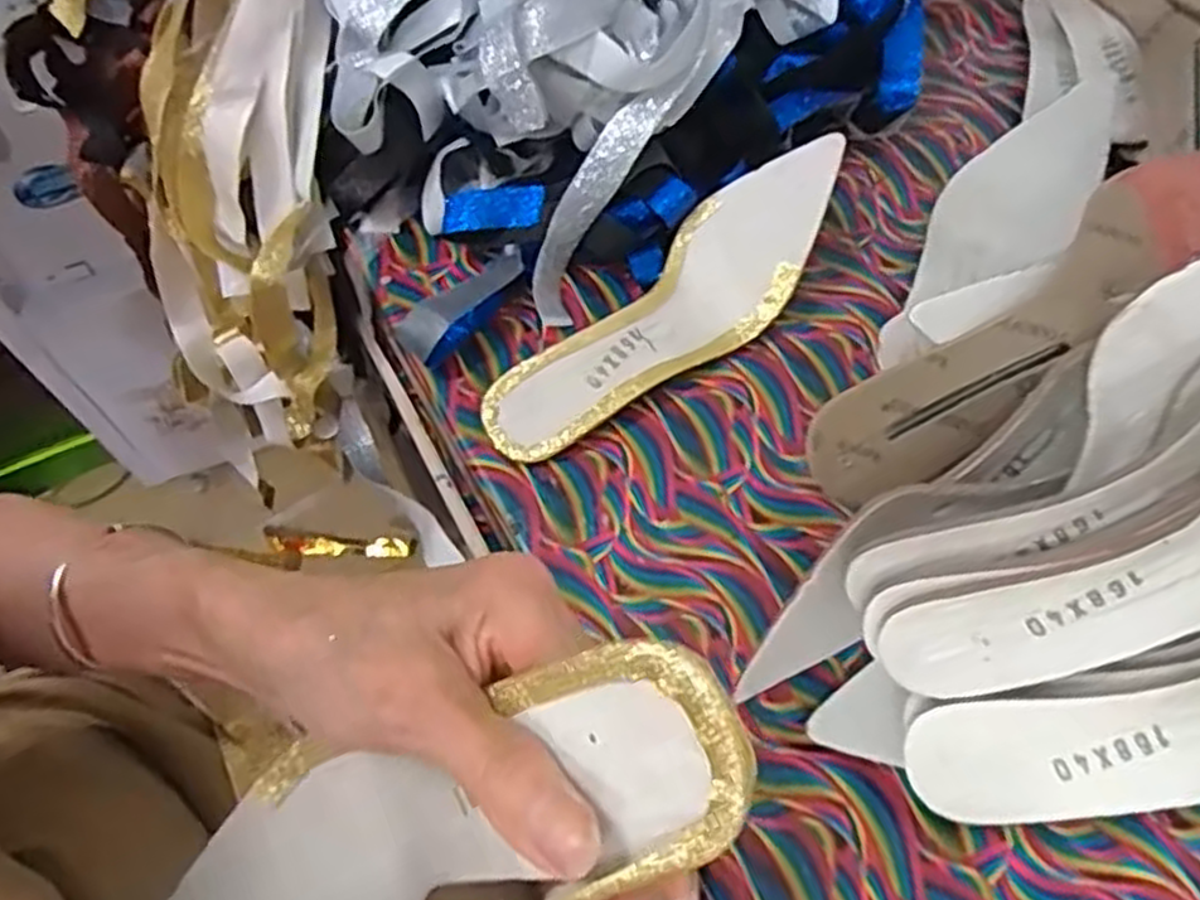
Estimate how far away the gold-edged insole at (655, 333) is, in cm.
49.7
